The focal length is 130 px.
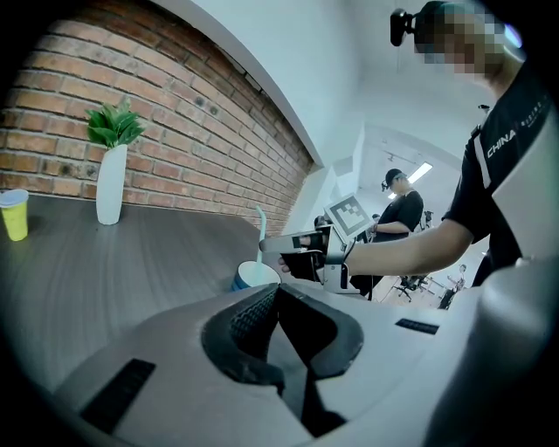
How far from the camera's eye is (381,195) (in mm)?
4166

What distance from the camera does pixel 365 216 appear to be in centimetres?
18.7

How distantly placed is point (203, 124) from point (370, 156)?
4.080 metres

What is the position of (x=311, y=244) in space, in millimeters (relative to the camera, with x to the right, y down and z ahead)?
(52, 37, 209)

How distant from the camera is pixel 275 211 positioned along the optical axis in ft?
3.729

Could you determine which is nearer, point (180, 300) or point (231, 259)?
point (180, 300)

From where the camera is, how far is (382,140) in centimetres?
224.8

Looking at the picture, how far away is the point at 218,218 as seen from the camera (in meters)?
0.620

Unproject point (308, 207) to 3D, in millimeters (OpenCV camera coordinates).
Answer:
(299, -142, 1303)

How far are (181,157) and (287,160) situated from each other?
0.734 meters

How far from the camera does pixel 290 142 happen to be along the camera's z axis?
2.899 ft

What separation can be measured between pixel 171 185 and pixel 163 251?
0.319m

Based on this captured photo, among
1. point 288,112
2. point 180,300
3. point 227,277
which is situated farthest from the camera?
point 288,112

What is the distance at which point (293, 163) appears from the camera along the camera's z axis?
1.029m

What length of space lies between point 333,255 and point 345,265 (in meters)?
0.038

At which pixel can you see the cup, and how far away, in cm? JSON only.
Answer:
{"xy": [256, 276], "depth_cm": 20.6}

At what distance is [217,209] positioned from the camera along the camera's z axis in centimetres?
67.1

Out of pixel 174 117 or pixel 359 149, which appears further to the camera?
pixel 359 149

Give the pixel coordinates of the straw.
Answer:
[263, 222]
